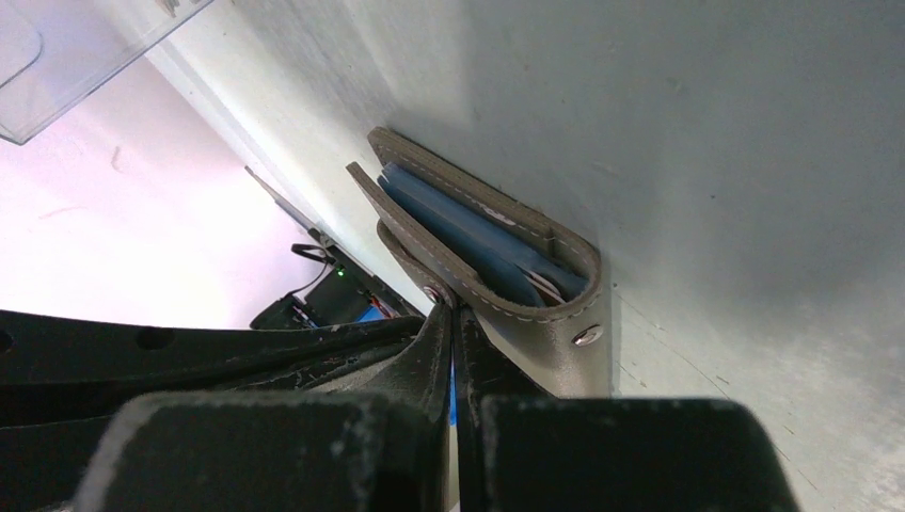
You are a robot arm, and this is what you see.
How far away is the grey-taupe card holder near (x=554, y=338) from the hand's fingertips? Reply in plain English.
60 millimetres from the fingertips.
